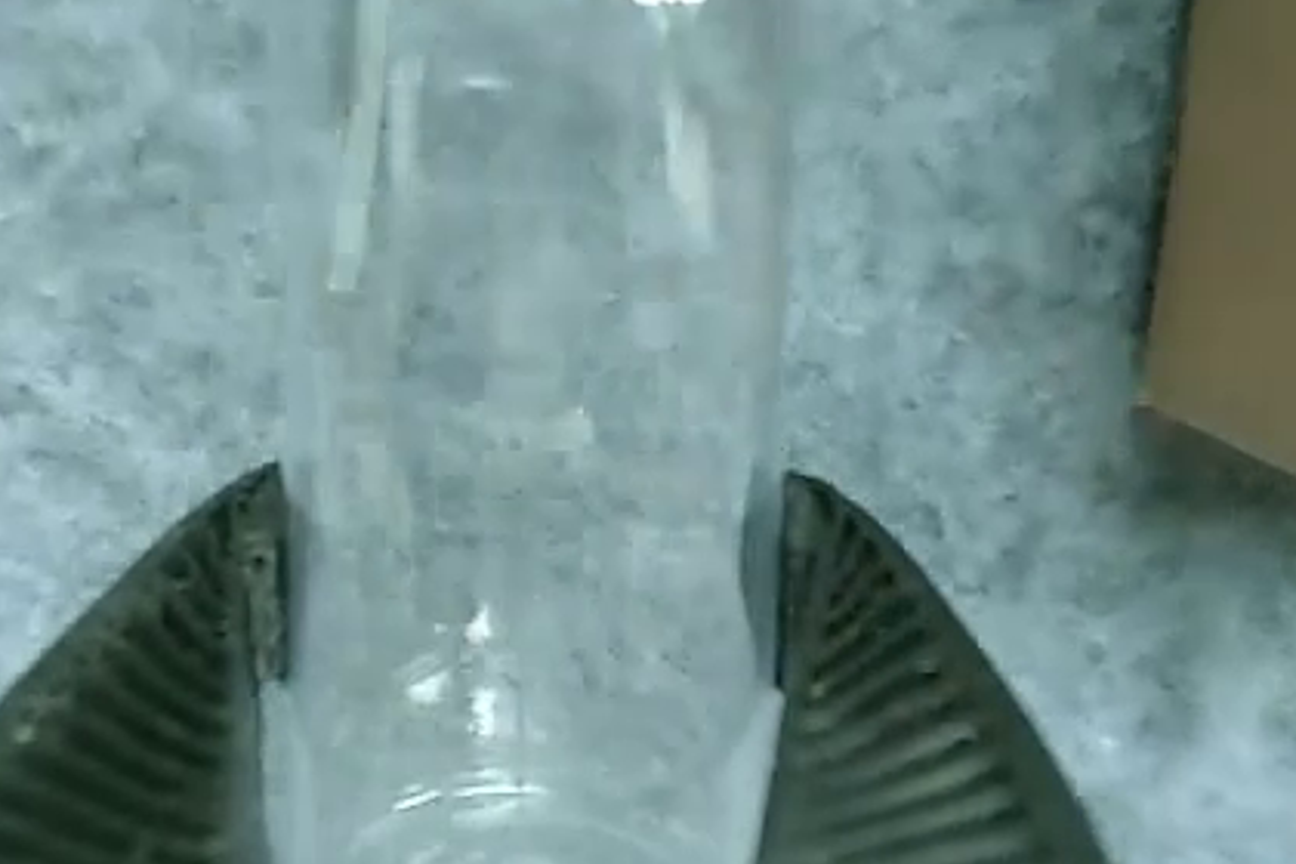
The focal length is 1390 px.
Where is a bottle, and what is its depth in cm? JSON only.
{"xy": [529, 137], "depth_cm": 13.1}
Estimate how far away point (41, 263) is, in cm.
14.4
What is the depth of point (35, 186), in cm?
14.3
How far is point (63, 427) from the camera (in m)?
0.146
